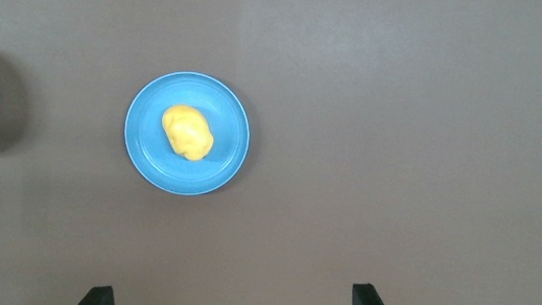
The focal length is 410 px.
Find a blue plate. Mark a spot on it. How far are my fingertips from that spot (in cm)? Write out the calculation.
Where the fingertips would meet: pixel (233, 291), depth: about 16.4 cm
Blue plate: pixel (182, 177), depth: about 66.6 cm
Ahead = object depth - fingertip depth = 66.6 - 16.4 = 50.2 cm
Right of the fingertips: about -11.8 cm
Down from the fingertips: about -0.7 cm
Total distance = sqrt(ahead^2 + right^2 + down^2) = sqrt(50.2^2 + (-11.8)^2 + (-0.7)^2) = 51.6 cm
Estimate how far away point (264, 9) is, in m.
0.637
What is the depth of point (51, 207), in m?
0.690
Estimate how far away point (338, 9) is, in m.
0.637
